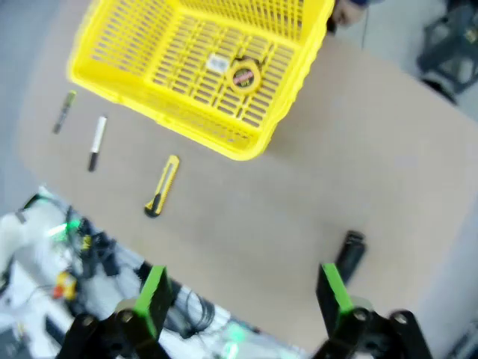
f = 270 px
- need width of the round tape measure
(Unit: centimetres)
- approx. 5.7 cm
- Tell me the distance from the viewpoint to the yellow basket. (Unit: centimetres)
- approx. 50.6 cm
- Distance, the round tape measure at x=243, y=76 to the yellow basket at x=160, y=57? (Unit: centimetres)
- approx. 19.3 cm
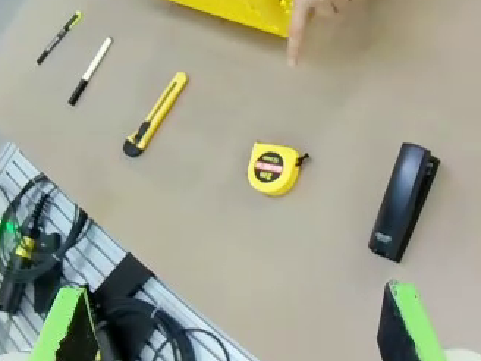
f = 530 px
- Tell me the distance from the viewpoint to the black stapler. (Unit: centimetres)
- approx. 50.2 cm
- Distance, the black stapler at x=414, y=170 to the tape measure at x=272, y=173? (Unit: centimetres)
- approx. 17.7 cm
